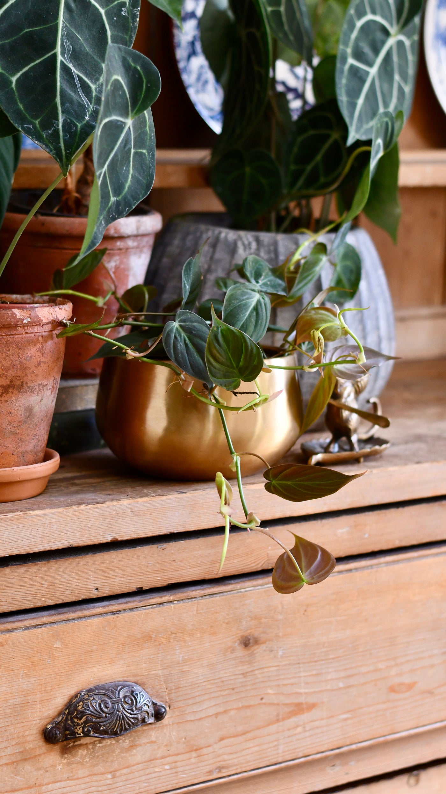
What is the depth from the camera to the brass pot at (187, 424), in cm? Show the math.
Edge pixels: (95, 414), (300, 430)
Real span across the view ≈ 17.0 cm
Apparent span = √((300 - 95)² + (430 - 414)²) = 206 px
Focal length ≈ 2030 px
Distance from the camera = focal length · real span / apparent span = 2030 · 17.0 / 206 = 167.5 cm
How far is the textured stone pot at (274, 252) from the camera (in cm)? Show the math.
Edge pixels: (153, 247), (394, 352)
Real span across the view ≈ 24.3 cm
Apparent span = √((394 - 153)² + (352 - 247)²) = 263 px
Distance from the camera = focal length · real span / apparent span = 2030 · 24.3 / 263 = 187.6 cm
